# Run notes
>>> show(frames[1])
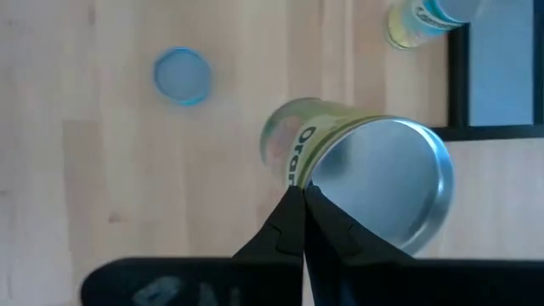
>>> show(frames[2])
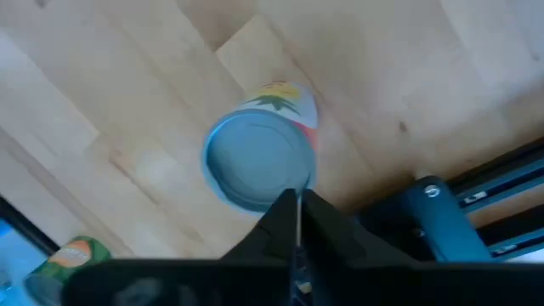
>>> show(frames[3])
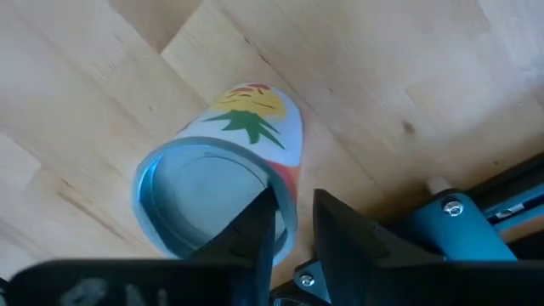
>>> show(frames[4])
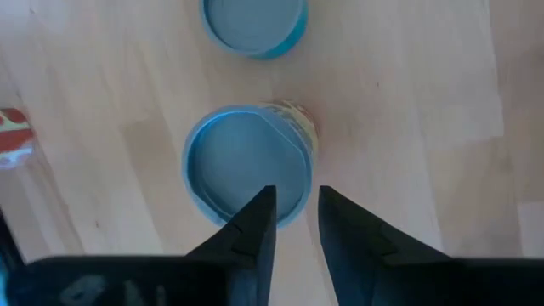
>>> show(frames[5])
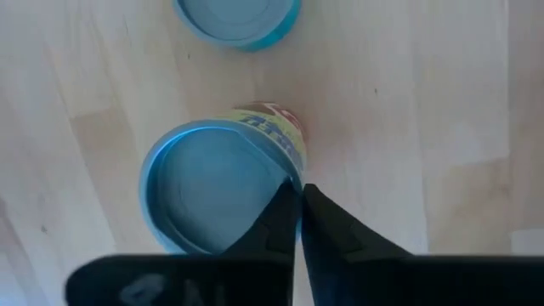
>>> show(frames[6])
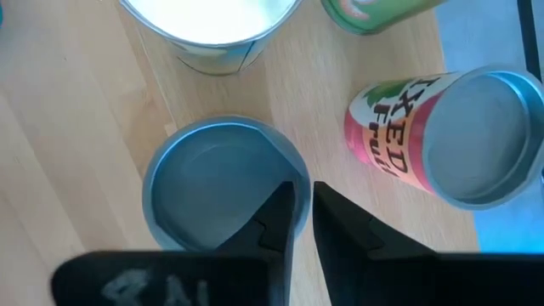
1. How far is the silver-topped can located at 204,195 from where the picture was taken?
I'd estimate 12.1 cm.
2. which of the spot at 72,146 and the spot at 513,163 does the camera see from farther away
The spot at 72,146 lies farther out.
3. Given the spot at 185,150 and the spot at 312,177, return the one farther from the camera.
That would be the spot at 312,177.
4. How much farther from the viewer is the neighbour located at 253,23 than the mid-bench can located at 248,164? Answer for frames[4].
The neighbour located at 253,23 is farther by 3.5 cm.
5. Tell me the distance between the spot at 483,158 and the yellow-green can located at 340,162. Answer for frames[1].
It comes to 32.6 cm.
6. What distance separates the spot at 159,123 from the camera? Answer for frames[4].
23.1 cm or so.
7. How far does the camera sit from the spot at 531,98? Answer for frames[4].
16.7 cm or so.
